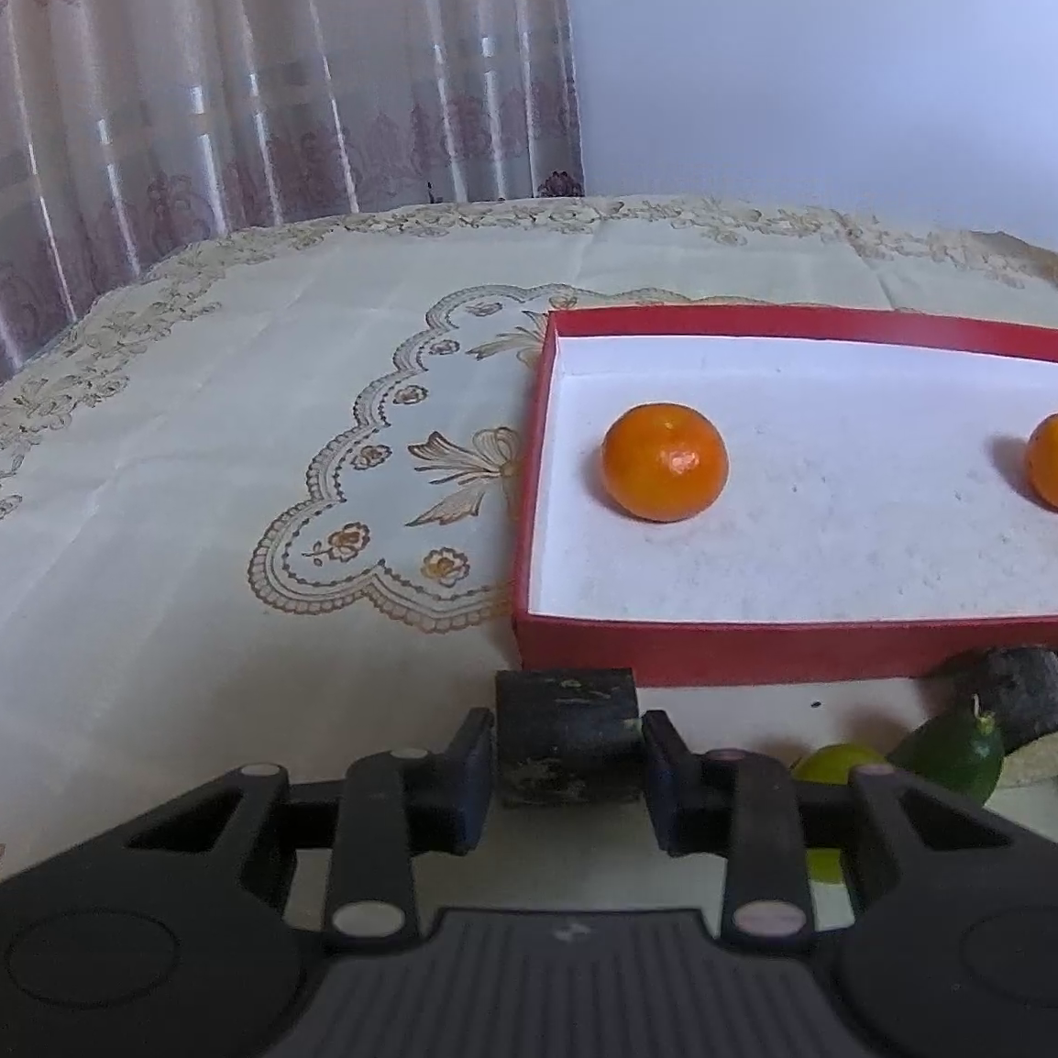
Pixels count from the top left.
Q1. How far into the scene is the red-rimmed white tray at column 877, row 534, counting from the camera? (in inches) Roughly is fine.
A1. Approx. 9 in

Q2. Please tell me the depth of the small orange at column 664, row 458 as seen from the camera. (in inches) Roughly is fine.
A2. Approx. 9 in

